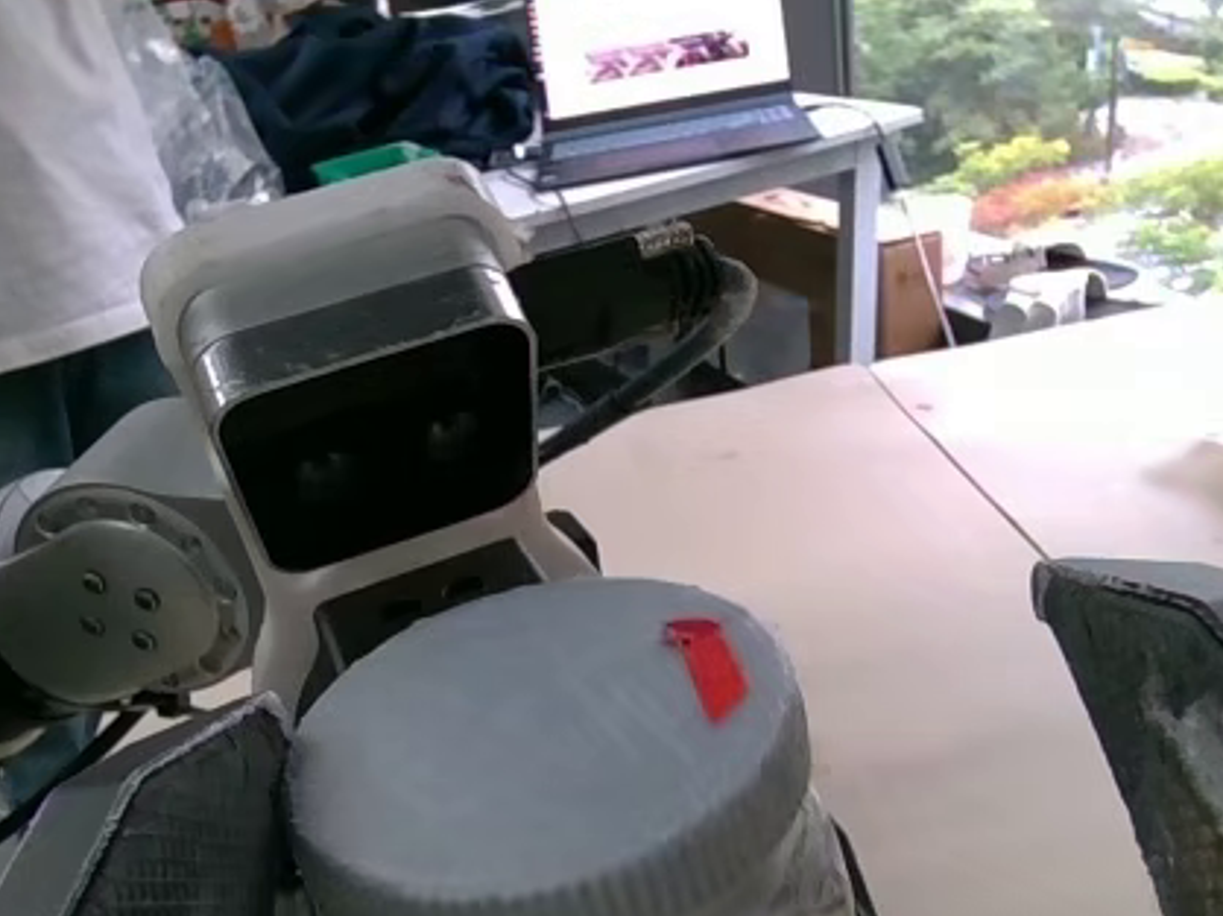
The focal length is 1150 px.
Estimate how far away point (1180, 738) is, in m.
0.08
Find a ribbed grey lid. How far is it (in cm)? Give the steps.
Position in the image: (519, 797)
Edges: (292, 823), (805, 730)
Apparent size = sqrt((805 - 292)^2 + (823 - 730)^2) = 521 px
Actual size ≈ 4.4 cm
Depth = focal length * actual size / apparent size = 1150 * 4.4 / 521 = 9.7 cm
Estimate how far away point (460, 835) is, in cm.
9.2
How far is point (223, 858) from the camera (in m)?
0.08
